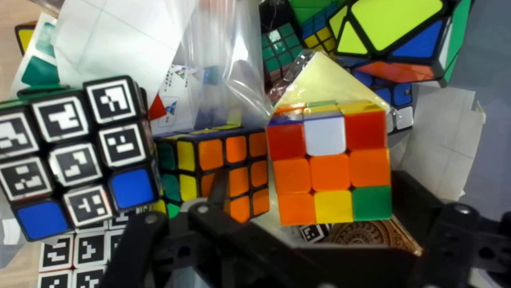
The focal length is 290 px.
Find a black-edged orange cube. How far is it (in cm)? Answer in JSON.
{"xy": [237, 149], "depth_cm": 15.9}
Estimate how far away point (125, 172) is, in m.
0.117
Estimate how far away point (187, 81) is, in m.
0.184
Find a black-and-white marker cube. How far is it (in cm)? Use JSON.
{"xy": [76, 156], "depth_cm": 11.1}
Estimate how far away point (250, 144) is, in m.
0.165
